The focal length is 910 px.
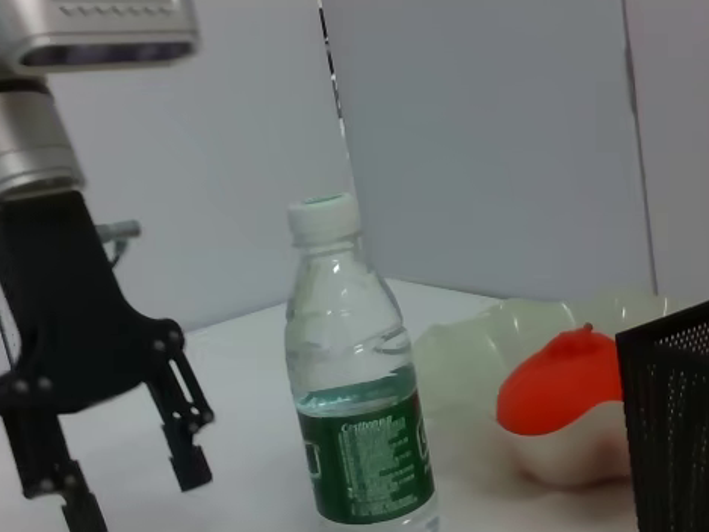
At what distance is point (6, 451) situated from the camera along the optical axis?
69.3cm

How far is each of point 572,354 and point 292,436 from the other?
8.43 inches

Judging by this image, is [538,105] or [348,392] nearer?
[348,392]

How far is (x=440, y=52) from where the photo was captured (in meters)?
0.844

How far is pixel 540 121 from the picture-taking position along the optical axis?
76.3 centimetres

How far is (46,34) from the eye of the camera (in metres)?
0.321

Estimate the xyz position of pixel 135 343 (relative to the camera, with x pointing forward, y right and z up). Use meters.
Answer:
(0.395, -0.096, -0.034)

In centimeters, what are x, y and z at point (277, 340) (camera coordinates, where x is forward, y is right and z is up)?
(86.5, -7.3, -7.1)

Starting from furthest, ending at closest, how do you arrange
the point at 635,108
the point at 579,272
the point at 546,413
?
1. the point at 579,272
2. the point at 635,108
3. the point at 546,413

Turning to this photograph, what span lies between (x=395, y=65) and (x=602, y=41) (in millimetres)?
262

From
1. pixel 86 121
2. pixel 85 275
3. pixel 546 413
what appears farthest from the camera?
pixel 86 121

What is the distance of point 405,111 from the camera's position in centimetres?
91.4

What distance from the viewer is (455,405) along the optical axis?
1.585 feet

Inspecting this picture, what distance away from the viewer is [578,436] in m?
0.437

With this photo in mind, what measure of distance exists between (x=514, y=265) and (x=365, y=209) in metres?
0.240

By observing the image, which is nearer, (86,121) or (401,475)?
(401,475)

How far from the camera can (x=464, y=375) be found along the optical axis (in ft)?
1.914

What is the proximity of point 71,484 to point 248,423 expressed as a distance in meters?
0.278

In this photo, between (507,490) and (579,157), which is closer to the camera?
(507,490)

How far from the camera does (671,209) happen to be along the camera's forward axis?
677 millimetres

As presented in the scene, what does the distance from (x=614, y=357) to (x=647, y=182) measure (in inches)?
9.67

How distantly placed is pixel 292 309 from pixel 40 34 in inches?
6.52

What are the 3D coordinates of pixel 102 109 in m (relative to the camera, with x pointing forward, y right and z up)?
(0.891, -0.247, 0.153)
